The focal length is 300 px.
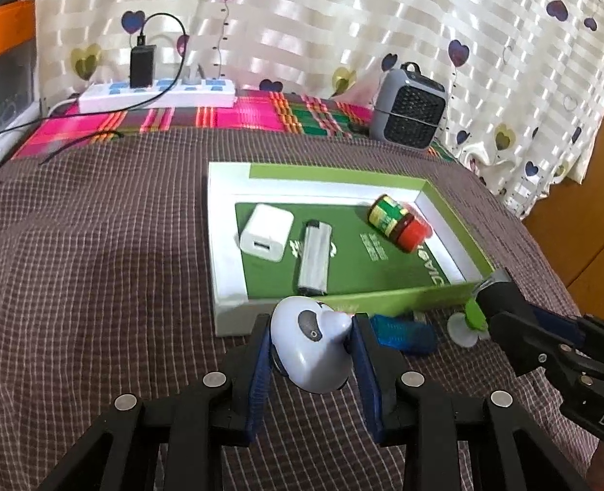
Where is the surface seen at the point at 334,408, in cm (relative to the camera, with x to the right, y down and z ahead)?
(1.9, 9.8, 16.0)

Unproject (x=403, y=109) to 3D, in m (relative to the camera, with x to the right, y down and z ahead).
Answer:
(0.153, -0.207, 0.401)

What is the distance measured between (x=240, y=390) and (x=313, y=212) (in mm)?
219

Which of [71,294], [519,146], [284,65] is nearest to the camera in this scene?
[71,294]

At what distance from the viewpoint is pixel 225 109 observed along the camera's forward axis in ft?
1.369

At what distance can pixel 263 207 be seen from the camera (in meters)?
0.237

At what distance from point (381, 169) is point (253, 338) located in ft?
1.140

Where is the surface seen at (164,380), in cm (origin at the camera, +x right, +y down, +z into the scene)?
(-8.0, 7.7, 14.7)

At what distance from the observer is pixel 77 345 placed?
0.140 metres

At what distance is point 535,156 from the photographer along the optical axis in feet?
2.228

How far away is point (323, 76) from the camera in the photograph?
0.519 metres

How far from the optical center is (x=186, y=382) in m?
0.148

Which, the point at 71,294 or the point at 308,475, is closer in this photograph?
the point at 308,475

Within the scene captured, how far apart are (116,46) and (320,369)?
57.9 cm

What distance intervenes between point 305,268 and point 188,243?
0.303 ft

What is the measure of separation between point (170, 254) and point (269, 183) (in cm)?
11.5

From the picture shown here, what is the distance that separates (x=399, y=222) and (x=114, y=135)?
0.309 meters

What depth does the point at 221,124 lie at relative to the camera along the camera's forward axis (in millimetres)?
375

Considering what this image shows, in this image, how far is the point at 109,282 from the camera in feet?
0.583

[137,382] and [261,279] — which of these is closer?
[137,382]

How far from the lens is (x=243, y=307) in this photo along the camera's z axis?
155 mm

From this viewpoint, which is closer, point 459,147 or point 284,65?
point 284,65

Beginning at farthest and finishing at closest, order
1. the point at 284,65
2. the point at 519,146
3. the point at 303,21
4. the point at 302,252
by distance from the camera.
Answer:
the point at 519,146, the point at 284,65, the point at 303,21, the point at 302,252
